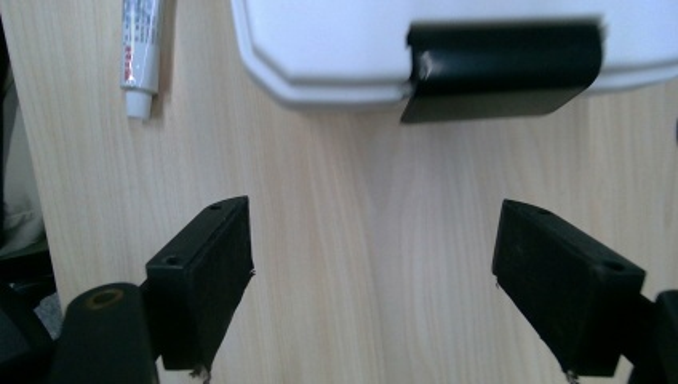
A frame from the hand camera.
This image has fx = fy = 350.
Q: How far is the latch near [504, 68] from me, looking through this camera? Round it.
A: Approximately 12cm.
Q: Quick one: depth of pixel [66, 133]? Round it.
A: Approximately 24cm.
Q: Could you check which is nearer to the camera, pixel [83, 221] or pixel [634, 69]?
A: Pixel [634, 69].
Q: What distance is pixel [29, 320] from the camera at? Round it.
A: Approximately 23cm.
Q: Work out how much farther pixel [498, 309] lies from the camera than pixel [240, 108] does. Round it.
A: Approximately 4cm.
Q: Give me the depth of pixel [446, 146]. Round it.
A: Approximately 27cm.
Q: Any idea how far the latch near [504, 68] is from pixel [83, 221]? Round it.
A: Approximately 27cm.
